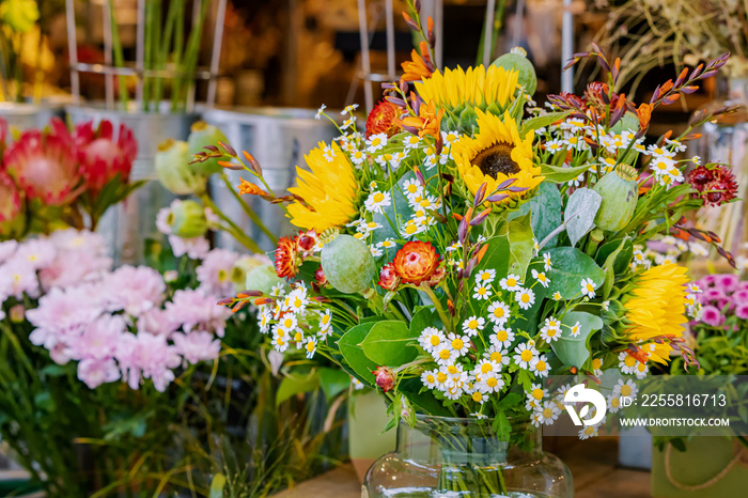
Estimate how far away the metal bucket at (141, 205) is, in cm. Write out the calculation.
Edge pixels: (131, 110), (131, 264)
Real size ≈ 19.2 cm
Size in the image = 264 - 110 = 154 px
Focal length ≈ 1770 px
Depth = focal length * real size / size in the image = 1770 * 19.2 / 154 = 220.7 cm
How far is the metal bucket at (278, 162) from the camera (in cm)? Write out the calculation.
Edge pixels: (267, 107), (267, 250)
Real size ≈ 16.9 cm
Size in the image = 250 - 107 = 143 px
Depth = focal length * real size / size in the image = 1770 * 16.9 / 143 = 209.2 cm
